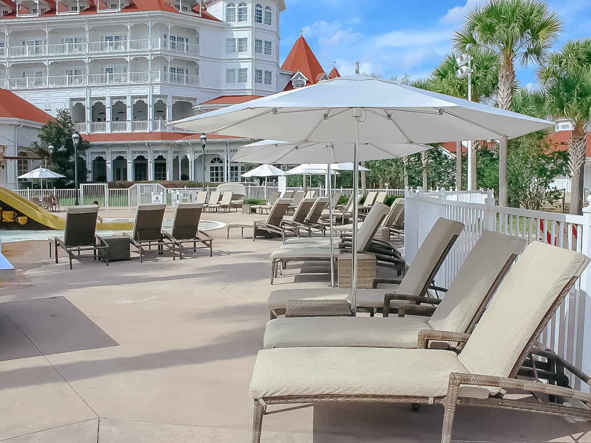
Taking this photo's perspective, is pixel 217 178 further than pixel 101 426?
Yes

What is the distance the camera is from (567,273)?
2702mm

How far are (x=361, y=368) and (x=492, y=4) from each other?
1901cm

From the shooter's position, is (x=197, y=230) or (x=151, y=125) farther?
(x=151, y=125)

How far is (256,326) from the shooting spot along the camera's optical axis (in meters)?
5.33

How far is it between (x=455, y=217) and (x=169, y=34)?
40.5 m

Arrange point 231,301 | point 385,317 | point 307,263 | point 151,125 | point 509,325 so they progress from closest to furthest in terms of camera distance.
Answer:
point 509,325, point 385,317, point 231,301, point 307,263, point 151,125

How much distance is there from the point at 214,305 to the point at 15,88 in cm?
4403

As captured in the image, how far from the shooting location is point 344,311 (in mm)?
4296

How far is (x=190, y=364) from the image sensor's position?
14.0ft

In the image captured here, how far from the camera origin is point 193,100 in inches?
1751

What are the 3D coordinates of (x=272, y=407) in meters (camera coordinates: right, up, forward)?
(-0.15, -1.20, 3.54)

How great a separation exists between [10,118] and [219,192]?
1869 centimetres

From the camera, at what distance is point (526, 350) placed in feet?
9.07

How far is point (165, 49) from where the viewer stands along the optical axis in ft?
139

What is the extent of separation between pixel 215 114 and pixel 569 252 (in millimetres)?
2511

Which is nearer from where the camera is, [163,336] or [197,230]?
[163,336]

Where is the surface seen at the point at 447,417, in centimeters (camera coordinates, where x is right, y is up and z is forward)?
(73, -94, 265)

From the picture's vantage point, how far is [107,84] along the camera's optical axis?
42936 millimetres

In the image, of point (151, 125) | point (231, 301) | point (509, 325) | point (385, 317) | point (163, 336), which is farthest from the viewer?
point (151, 125)

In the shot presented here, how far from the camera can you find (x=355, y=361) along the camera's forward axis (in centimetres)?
301

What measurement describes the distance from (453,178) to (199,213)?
75.1 feet

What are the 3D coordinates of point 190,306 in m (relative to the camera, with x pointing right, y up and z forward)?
(-1.18, -0.96, 6.19)
